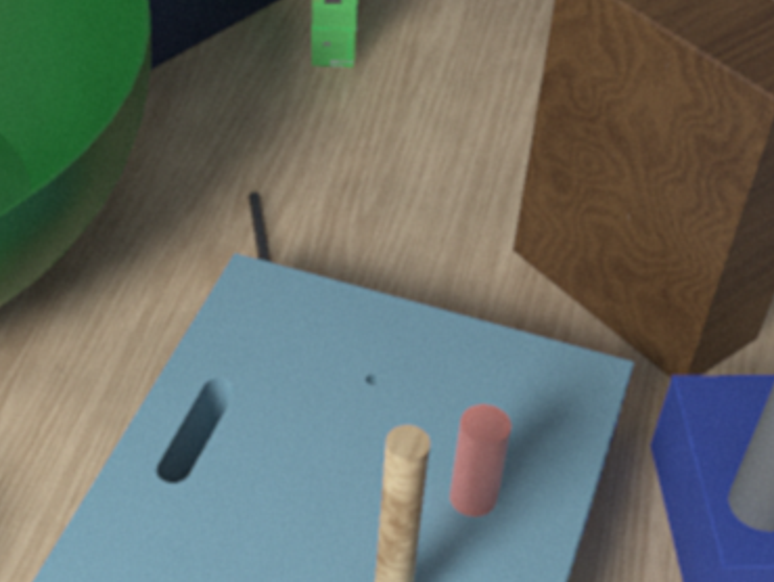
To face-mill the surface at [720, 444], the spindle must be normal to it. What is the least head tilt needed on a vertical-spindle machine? 0 degrees
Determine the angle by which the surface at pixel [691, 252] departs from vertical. 0 degrees
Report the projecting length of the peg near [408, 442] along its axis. 2.7 inches
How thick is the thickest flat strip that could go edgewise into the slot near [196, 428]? 0.4 inches
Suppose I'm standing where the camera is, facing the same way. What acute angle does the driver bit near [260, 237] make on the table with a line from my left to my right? 80 degrees
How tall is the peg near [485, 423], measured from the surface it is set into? 1.3 inches
